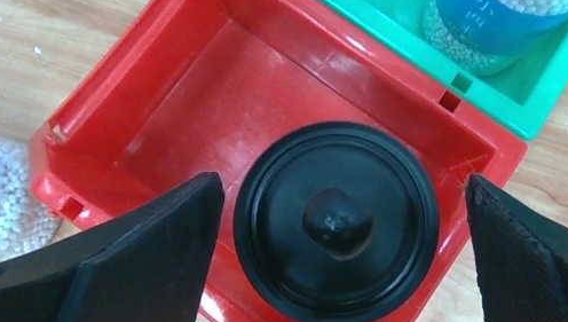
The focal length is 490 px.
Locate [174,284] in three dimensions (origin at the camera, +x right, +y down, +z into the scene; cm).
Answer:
(-2.5, 2.9, 12.3)

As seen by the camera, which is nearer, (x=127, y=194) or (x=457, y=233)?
(x=457, y=233)

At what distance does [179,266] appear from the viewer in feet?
0.41

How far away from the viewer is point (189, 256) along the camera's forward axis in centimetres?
13.1

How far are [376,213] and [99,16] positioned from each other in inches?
8.38

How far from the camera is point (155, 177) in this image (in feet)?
0.87

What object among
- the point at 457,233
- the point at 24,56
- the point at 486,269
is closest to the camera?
the point at 486,269

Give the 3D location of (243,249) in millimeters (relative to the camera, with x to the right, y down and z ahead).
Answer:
(-11, 25, 149)

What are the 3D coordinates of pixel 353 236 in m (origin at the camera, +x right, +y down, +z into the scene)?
(0.016, 0.017, 0.112)

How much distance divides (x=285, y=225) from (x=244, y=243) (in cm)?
1.3

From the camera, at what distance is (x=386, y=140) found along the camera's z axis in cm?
14.7

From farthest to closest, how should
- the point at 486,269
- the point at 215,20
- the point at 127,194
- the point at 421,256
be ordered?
1. the point at 215,20
2. the point at 127,194
3. the point at 421,256
4. the point at 486,269

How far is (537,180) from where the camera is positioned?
24.9cm

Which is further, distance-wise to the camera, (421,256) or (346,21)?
(346,21)

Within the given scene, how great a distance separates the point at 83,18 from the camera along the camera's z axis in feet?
0.93

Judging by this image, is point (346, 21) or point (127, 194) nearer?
point (346, 21)

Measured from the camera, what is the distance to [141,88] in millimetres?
248

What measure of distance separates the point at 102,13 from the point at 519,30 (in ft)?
0.72

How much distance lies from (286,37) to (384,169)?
0.360 feet

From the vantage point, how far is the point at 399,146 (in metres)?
0.15

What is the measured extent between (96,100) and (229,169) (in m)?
0.07

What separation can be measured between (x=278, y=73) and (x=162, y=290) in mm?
169

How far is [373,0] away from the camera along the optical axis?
0.876 feet
